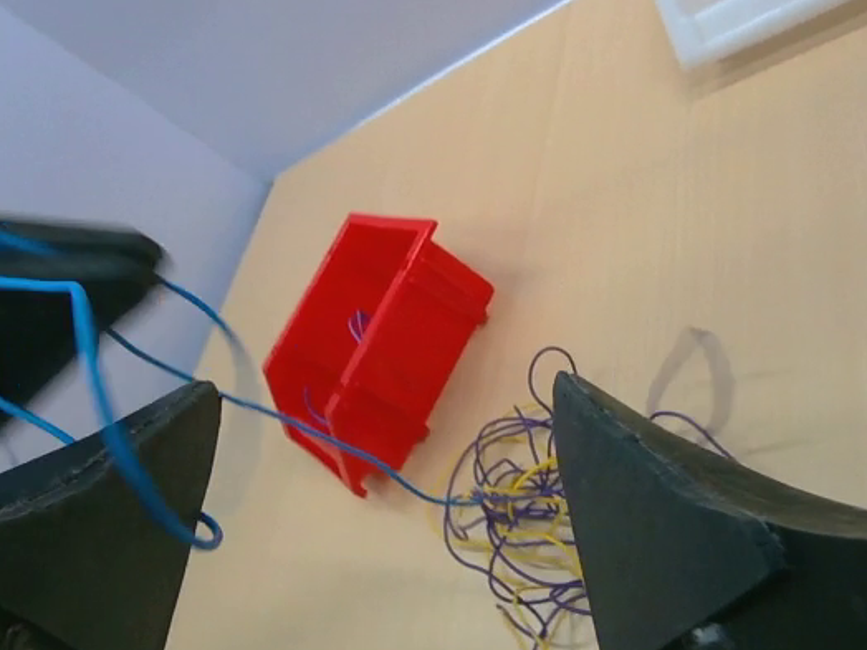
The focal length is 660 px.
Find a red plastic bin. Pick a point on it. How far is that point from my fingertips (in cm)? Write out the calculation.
Where the fingertips would meet: at (383, 393), depth ≈ 14.9 cm
Red plastic bin: at (364, 386), depth ≈ 41.5 cm
Ahead = object depth - fingertip depth = 41.5 - 14.9 = 26.6 cm
Right of the fingertips ≈ -2.1 cm
Down from the fingertips ≈ 2.9 cm
Distance = √(ahead² + right² + down²) = √(26.6² + (-2.1)² + 2.9²) = 26.8 cm
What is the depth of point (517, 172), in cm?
51.8
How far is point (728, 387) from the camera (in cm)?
30.6
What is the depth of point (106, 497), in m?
0.094
